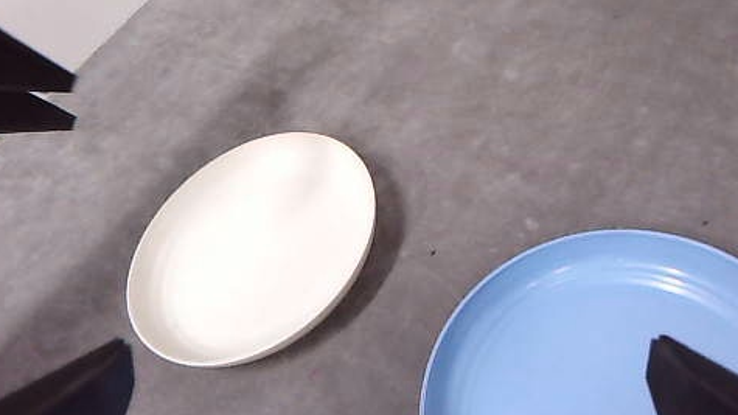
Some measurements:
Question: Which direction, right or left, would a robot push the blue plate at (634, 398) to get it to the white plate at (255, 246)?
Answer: left

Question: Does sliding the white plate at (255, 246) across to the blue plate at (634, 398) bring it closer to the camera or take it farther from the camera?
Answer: closer

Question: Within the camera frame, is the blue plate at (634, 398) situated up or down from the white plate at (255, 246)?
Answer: down

